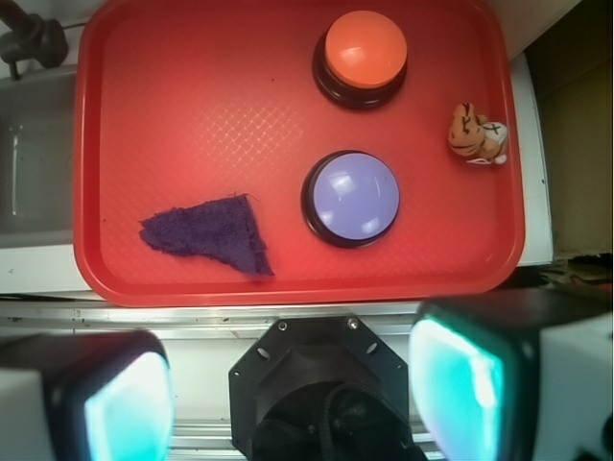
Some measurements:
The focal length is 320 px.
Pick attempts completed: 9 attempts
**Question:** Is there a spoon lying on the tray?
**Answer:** No, there isn't.

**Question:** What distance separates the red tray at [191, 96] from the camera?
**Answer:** 0.291 m.

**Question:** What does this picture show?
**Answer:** A red tray holds an orange button, a purple button, a dark purple cloth and a small striped animal figure, with a grey sink to the left and a gripper at the bottom.

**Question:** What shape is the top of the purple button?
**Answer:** The top of the purple button is round.

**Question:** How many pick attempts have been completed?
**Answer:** 9 attempts

